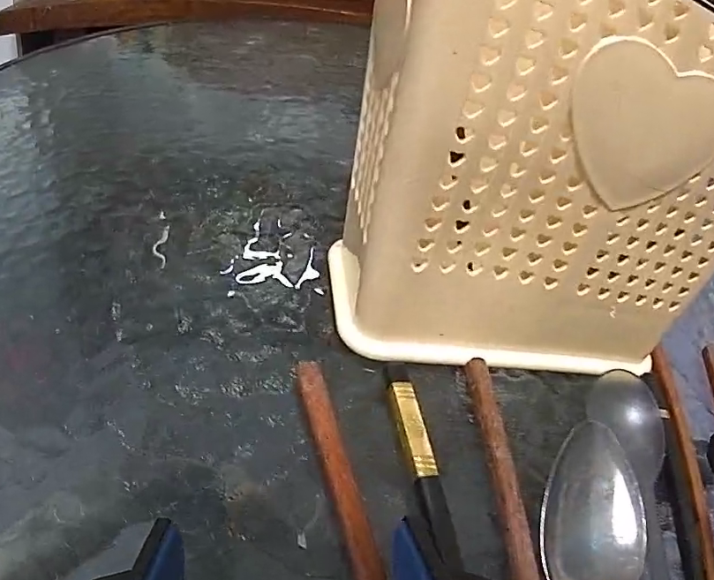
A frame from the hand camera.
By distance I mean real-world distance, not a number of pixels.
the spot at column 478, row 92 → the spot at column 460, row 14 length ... 2.0 cm.
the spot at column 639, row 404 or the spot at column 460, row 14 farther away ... The spot at column 639, row 404.
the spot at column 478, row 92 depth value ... 11.9 cm.
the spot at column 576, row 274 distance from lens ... 16.2 cm.
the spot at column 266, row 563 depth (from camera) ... 11.9 cm.
